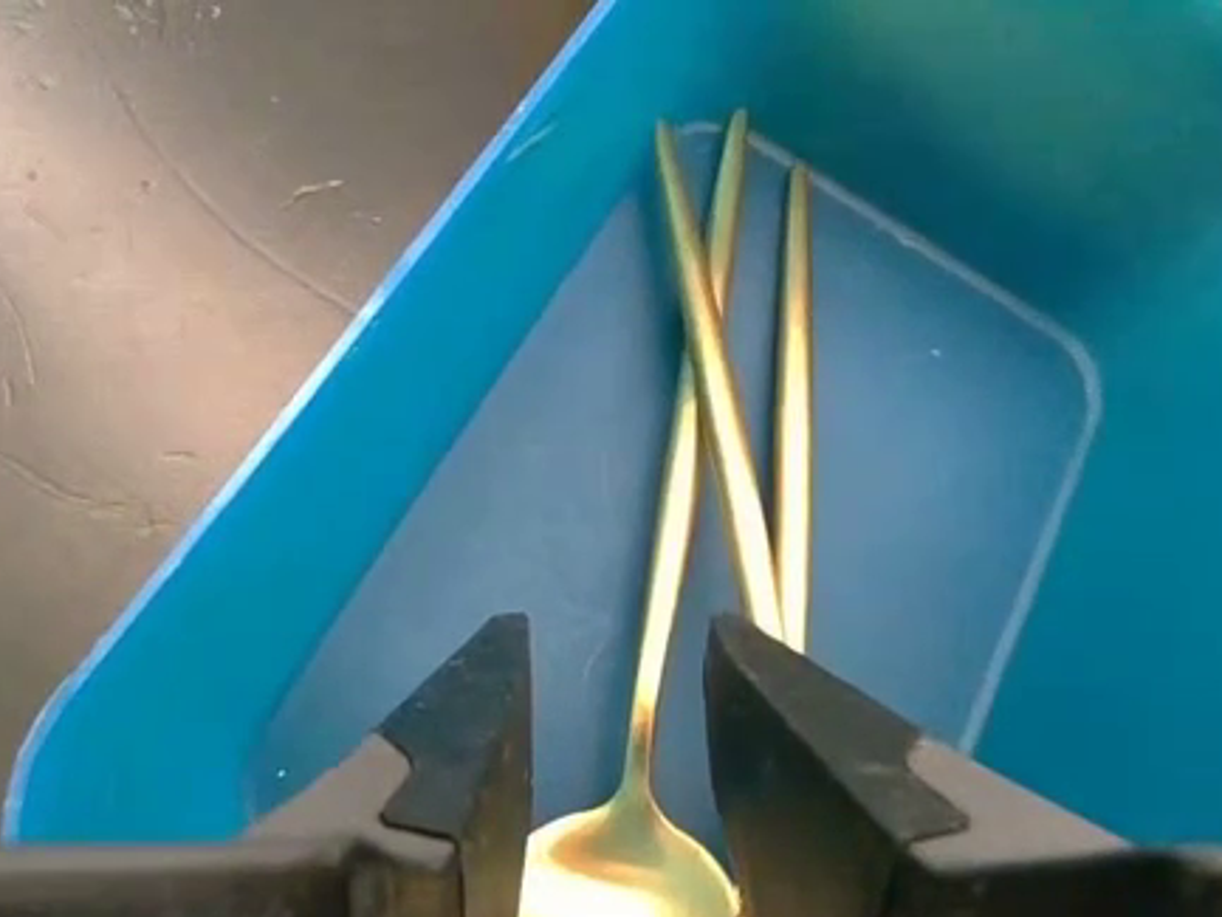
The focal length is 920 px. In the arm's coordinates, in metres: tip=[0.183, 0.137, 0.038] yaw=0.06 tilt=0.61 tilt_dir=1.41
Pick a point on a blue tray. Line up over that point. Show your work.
Blue tray: pixel (1220, 368)
Spot straight below the gripper: (553, 684)
Error right in the picture ≈ 0.123 m
Error up in the picture ≈ 0.058 m
Picture right, in the arm's axes = (cos(yaw), sin(yaw)) = (cos(0.06), sin(0.06)) = (0.998, 0.060)
Picture up, in the arm's axes = (-sin(yaw), cos(yaw)) = (-0.060, 0.998)
Move = error right × picture right + error up × picture up = 0.123 × (0.998, 0.060) + 0.058 × (-0.060, 0.998) = (0.119, 0.065) m
Goal = tip + move = (0.183, 0.137) + (0.119, 0.065) = (0.302, 0.202) m
Distance to move = √(0.119² + 0.065²) = 0.136 m
Lined up before the move (within 0.02 m)? 0.136 ≥ 0.02, so no
